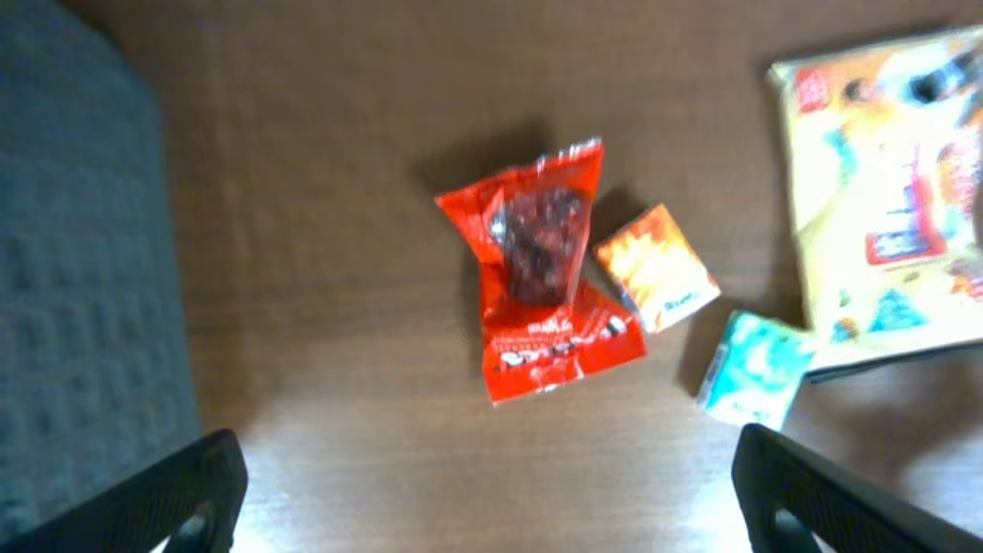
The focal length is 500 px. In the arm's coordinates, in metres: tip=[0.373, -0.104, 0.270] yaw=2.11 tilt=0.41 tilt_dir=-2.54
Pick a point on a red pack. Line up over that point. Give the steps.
Red pack: pixel (561, 332)
Going straight down, the gripper lands at: (500, 310)
Gap right in the picture ≈ 0.039 m
Gap up in the picture ≈ -0.011 m
Picture right, in the arm's axes = (cos(yaw), sin(yaw)) = (cos(2.11), sin(2.11)) = (-0.513, 0.858)
Picture up, in the arm's axes = (-sin(yaw), cos(yaw)) = (-0.858, -0.513)
Move = gap right · picture right + gap up · picture up = 0.039 · (-0.513, 0.858) + (-0.011) · (-0.858, -0.513) = (-0.011, 0.039) m
New position = tip + move = (0.373, -0.104) + (-0.011, 0.039) = (0.362, -0.065) m
Length of the move = √((-0.011)² + 0.039²) = 0.041 m
Already lined up (within 0.02 m)? 0.041 ≥ 0.02, so no
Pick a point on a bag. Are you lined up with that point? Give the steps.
Bag: pixel (882, 100)
Going straight down, the gripper lands at: (500, 310)
Gap right in the picture ≈ 0.245 m
Gap up in the picture ≈ 0.138 m
Picture right, in the arm's axes = (cos(yaw), sin(yaw)) = (cos(2.11), sin(2.11)) = (-0.513, 0.858)
Picture up, in the arm's axes = (-sin(yaw), cos(yaw)) = (-0.858, -0.513)
Move = gap right · picture right + gap up · picture up = 0.245 · (-0.513, 0.858) + 0.138 · (-0.858, -0.513) = (-0.244, 0.139) m
New position = tip + move = (0.373, -0.104) + (-0.244, 0.139) = (0.129, 0.035) m
Length of the move = √((-0.244)² + 0.139²) = 0.281 m
Lined up (within 0.02 m)? 0.281 ≥ 0.02, so no
